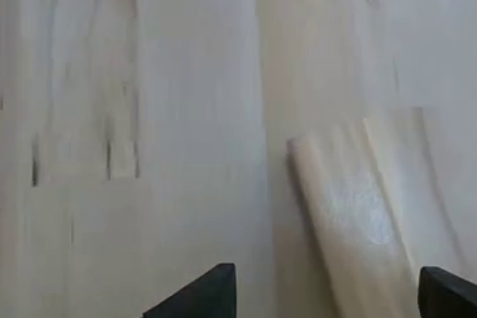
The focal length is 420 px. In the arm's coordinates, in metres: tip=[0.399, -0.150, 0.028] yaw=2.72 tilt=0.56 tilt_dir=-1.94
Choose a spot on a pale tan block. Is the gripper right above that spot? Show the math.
Pale tan block: pixel (370, 246)
Where the gripper would land: (326, 285)
Gap right in the image ≈ 0.015 m
Gap up in the image ≈ 0.013 m
Image right, in the arm's axes = (cos(yaw), sin(yaw)) = (cos(2.72), sin(2.72)) = (-0.912, 0.409)
Image up, in the arm's axes = (-sin(yaw), cos(yaw)) = (-0.409, -0.912)
Move = gap right · image right + gap up · image up = 0.015 · (-0.912, 0.409) + 0.013 · (-0.409, -0.912) = (-0.019, -0.006) m
Goal = tip + move = (0.399, -0.150) + (-0.019, -0.006) = (0.380, -0.156) m
Distance to move = √((-0.019)² + (-0.006)²) = 0.01992 m
Lined up (within 0.02 m)? 0.01992 < 0.02, so yes
